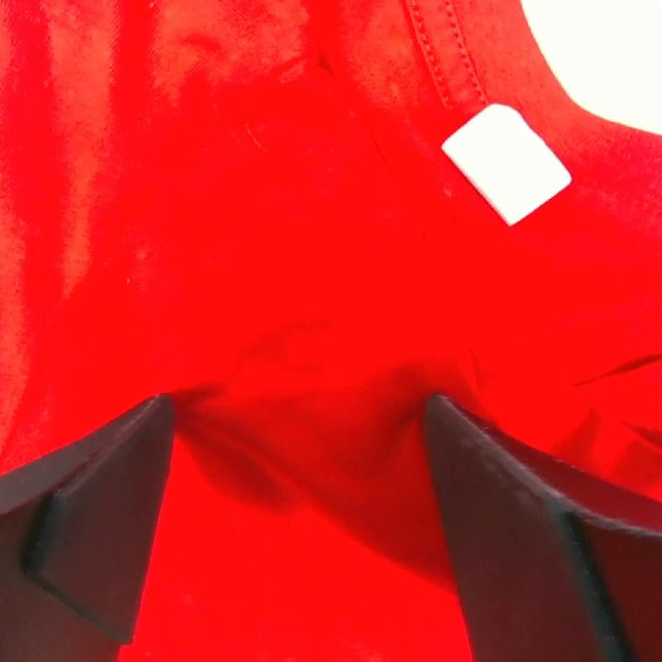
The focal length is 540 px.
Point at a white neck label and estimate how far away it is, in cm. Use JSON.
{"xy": [506, 162], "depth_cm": 13.6}
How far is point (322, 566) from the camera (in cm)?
15.7
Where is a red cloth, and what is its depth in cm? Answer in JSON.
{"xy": [120, 200], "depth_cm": 14.9}
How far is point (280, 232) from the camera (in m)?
0.140
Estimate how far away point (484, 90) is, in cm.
13.4
